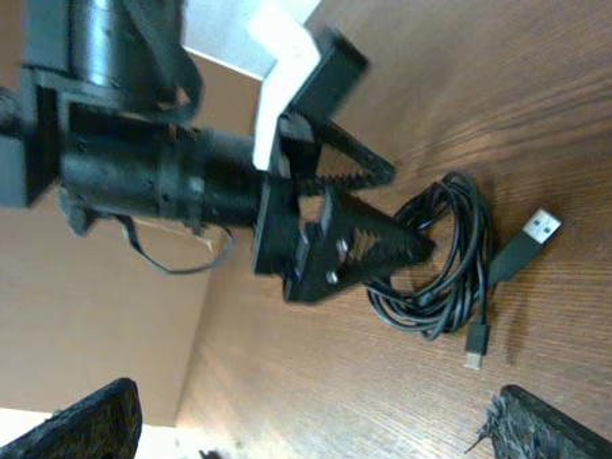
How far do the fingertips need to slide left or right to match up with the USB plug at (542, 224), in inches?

right: 4.3 in

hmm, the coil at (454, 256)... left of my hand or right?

right

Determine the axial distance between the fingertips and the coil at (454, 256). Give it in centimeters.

16.0 cm

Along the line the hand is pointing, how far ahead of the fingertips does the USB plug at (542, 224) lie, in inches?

5.1 in

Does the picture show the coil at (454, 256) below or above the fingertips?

above

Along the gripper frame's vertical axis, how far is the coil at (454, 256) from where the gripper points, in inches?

down: 1.7 in

